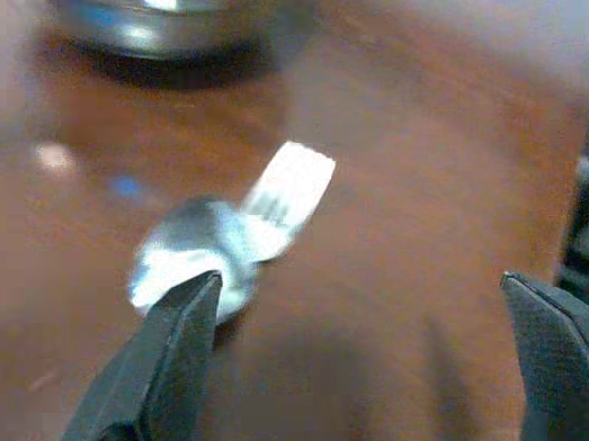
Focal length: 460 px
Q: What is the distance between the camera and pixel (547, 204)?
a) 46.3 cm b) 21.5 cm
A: b) 21.5 cm
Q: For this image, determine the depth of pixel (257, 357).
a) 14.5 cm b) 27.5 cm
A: a) 14.5 cm
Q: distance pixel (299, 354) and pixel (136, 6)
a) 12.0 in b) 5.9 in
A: b) 5.9 in
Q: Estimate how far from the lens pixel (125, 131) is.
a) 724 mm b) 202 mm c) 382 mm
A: b) 202 mm
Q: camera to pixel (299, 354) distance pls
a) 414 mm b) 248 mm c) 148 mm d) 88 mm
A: c) 148 mm
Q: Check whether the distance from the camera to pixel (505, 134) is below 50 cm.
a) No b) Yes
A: b) Yes
